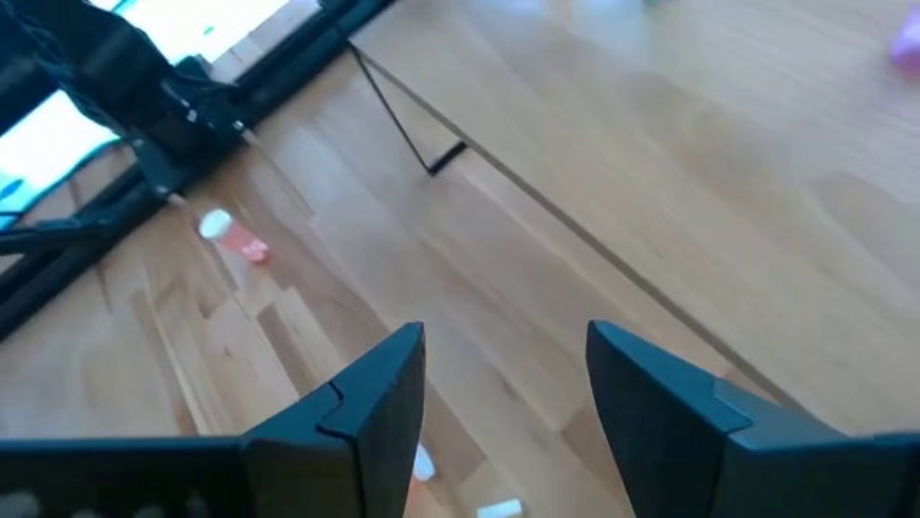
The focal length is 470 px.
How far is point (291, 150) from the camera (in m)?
0.499
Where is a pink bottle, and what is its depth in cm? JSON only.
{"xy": [219, 228], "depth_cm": 39.4}
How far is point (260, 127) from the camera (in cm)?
53.1
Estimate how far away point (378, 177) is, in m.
0.444
